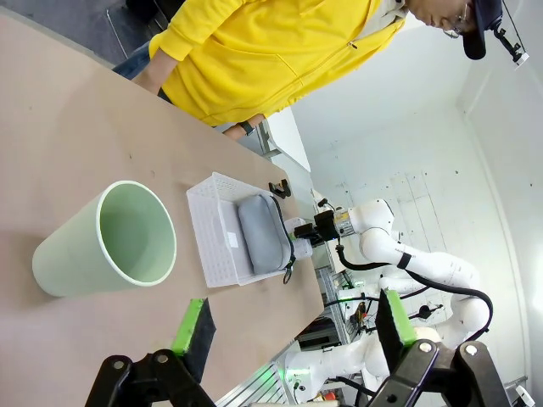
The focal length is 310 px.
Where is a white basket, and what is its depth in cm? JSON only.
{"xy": [214, 198], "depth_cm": 54.6}
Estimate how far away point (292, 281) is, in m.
0.942
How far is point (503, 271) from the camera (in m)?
2.788
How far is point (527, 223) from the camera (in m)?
2.410
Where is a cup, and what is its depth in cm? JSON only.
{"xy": [117, 245], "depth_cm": 28.9}
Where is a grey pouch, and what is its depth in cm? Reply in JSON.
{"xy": [270, 246], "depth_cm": 68.3}
